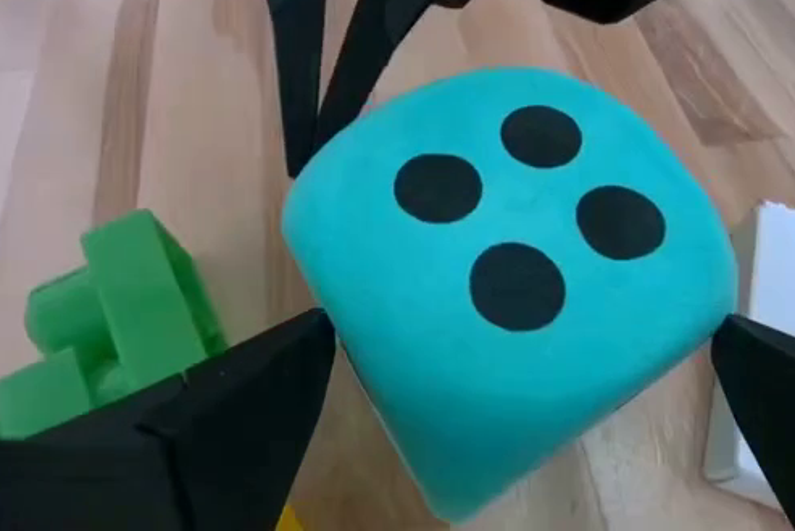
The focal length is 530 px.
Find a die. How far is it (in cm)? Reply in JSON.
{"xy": [505, 233], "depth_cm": 9.6}
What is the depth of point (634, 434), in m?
0.161
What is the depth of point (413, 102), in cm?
11.2
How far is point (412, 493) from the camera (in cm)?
14.8
